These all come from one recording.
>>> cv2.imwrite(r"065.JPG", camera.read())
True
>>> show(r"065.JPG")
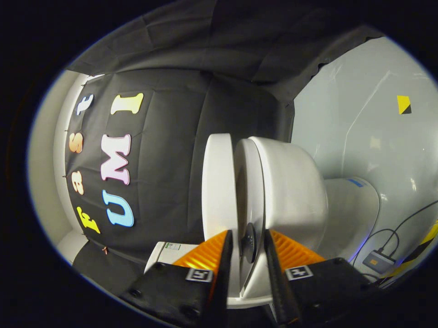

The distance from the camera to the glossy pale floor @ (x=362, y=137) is 23cm.
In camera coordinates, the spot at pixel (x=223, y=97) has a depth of 78cm.
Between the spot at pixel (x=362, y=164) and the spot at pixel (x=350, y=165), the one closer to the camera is the spot at pixel (x=362, y=164).
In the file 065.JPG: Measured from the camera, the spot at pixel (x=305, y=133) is 57cm away.
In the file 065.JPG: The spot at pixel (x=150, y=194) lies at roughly 81cm from the camera.
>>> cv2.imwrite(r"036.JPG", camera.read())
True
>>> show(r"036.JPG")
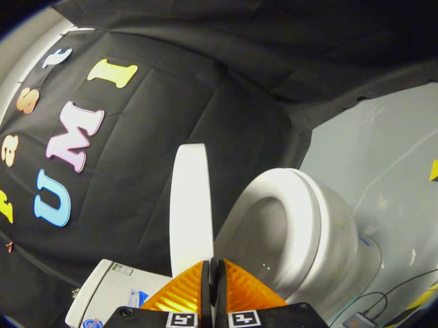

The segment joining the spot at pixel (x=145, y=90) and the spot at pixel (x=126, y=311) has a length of 89cm.
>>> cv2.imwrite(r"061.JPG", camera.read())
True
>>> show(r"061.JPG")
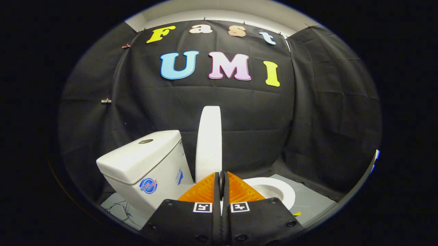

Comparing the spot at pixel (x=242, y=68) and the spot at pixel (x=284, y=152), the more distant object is the spot at pixel (x=284, y=152).
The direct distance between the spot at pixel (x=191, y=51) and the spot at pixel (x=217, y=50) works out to 22cm.
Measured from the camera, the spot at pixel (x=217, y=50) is 73cm away.
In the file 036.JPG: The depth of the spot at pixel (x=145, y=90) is 76cm.
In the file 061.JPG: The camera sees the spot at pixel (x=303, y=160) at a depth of 82cm.
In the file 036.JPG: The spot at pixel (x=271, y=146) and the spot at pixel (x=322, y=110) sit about 33cm from each other.
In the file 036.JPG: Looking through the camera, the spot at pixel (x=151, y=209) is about 75cm away.
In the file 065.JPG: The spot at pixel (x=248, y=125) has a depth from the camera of 81cm.
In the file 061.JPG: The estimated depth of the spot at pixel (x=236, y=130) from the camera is 83cm.
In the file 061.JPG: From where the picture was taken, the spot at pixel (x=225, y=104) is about 78cm away.
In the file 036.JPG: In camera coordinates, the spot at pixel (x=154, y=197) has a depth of 75cm.
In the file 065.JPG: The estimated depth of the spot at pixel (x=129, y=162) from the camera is 79cm.
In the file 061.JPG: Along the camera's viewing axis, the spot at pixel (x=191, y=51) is 68cm out.
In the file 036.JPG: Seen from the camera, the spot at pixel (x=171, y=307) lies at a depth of 7cm.
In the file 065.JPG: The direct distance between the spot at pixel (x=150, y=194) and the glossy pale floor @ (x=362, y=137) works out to 99cm.
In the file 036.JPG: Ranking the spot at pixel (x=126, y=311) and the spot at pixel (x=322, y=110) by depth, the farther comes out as the spot at pixel (x=322, y=110).
